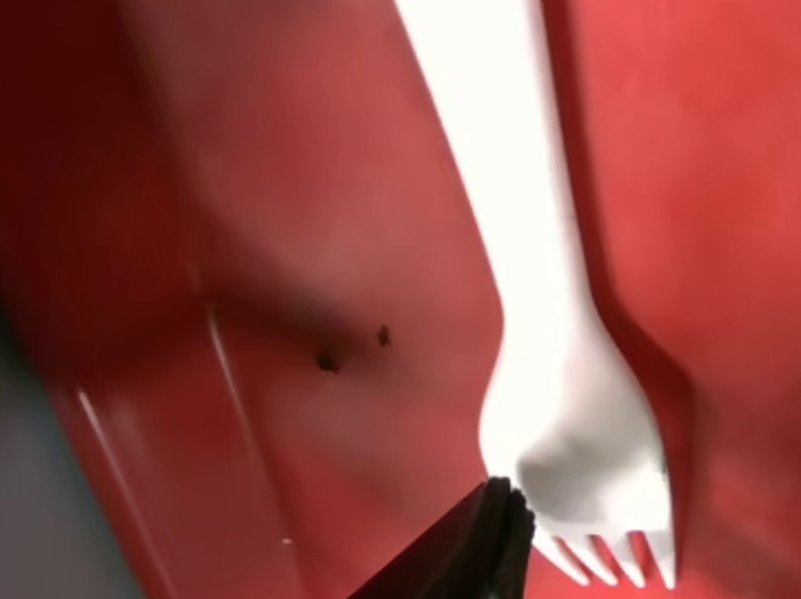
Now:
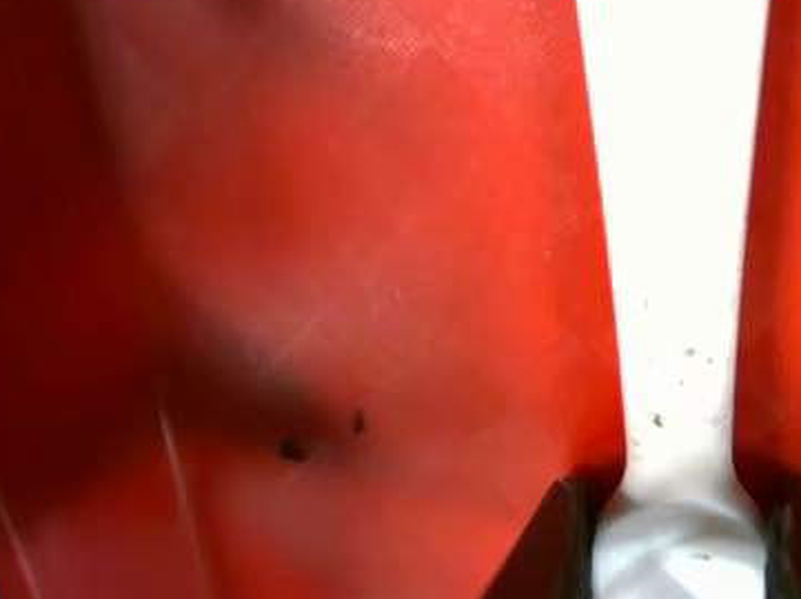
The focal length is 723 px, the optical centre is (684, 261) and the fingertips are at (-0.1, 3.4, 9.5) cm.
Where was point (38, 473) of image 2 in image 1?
[120, 387]
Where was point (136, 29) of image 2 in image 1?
out of view
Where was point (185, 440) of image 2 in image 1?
[237, 359]
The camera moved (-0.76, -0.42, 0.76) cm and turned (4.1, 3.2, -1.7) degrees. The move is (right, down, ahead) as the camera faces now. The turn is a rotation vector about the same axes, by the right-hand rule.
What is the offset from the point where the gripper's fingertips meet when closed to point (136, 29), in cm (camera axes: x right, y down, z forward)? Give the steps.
Match in image 1: out of view, so can't triangulate
Depth ~ 7.8 cm
Right of the camera = (x - centre x) * depth / focal length = (136 - 684) * 7.8 / 723 = -5.9 cm
Down from the camera = (y - centre y) * depth / focal length = (29 - 261) * 7.8 / 723 = -2.5 cm
Offset = (right, down, depth) - fingertips = (-5.9, -2.5, 7.8) - (-0.1, 3.4, 9.5) = (-5.8, -5.9, -1.7) cm
Would the fingertips close on that exact spot? no
